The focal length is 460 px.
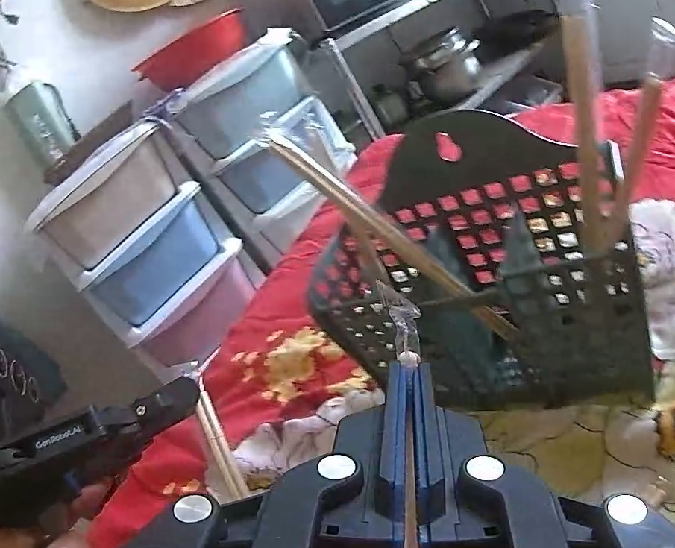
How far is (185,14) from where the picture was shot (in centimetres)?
113.6

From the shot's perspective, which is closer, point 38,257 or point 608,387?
point 608,387

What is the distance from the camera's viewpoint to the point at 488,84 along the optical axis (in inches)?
51.76

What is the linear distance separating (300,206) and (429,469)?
100.1 cm

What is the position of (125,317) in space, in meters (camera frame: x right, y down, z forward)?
(-0.468, 0.095, 0.928)

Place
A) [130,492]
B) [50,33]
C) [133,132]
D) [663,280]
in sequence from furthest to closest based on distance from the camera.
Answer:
[50,33]
[133,132]
[130,492]
[663,280]

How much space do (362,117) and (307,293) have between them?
906mm

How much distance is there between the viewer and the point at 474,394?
25.7 centimetres

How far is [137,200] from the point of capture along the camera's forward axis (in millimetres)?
890

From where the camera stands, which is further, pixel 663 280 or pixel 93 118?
pixel 93 118

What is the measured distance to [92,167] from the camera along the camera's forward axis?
2.635 ft

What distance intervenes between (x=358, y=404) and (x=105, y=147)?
2.587ft

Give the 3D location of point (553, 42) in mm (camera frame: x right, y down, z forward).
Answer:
(854, -958, 1547)

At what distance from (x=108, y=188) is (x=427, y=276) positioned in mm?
811

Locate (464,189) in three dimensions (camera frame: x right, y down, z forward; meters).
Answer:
(0.071, -0.048, 0.251)

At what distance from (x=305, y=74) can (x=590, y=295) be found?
1.07 m

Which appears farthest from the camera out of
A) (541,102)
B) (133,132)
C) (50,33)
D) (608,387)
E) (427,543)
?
(541,102)

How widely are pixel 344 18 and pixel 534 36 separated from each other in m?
0.92

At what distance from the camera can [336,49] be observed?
99.6 centimetres

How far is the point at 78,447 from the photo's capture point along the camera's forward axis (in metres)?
0.20

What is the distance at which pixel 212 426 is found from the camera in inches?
9.86

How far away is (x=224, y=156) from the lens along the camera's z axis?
97.1cm
